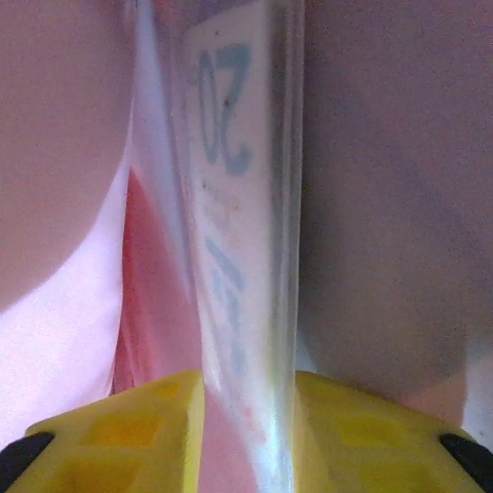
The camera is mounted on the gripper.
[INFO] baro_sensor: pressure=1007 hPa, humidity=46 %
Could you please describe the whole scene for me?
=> Two gripper fingers reach in from the bottom of the view, with a long, pale item in clear, shiny wrapping between them. The item has faded blue-green printing on it. Blurry pink, white and greyish surfaces fill the background.
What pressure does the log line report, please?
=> 1007 hPa
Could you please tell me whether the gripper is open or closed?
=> Partly open, around an item.
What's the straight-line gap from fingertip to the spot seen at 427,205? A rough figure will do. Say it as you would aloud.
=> Sixty millimetres.
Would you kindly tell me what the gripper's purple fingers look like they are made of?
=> The fingers are yellow, not purple; their material isn't clear.
